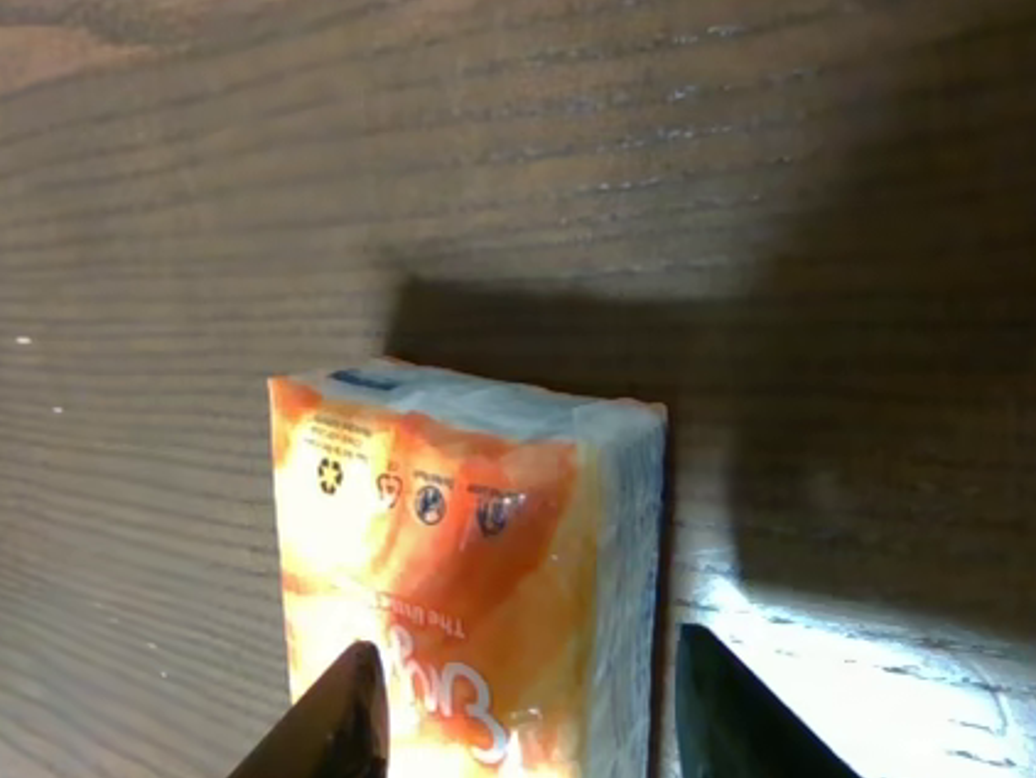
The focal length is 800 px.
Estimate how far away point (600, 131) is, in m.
0.10
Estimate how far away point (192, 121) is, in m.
0.14
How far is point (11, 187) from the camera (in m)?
0.17
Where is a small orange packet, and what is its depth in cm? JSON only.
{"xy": [470, 587], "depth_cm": 8.8}
